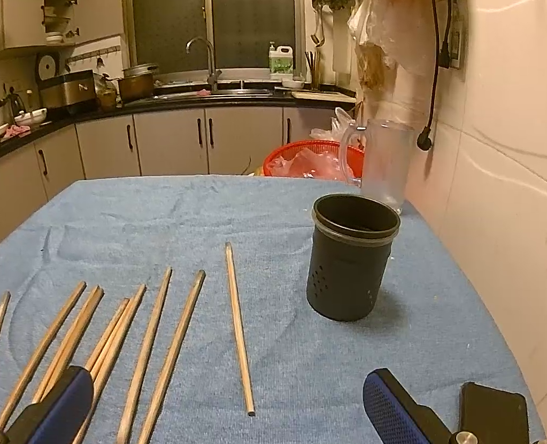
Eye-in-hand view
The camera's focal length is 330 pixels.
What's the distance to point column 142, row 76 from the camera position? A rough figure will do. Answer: 172 cm
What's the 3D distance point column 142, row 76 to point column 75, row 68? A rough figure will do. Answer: 60 cm
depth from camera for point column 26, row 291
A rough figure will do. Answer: 30 cm
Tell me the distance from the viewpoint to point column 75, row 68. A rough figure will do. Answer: 179 cm
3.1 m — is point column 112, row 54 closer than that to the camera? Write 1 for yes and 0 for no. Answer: 1
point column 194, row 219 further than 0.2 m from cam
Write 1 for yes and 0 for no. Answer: 1
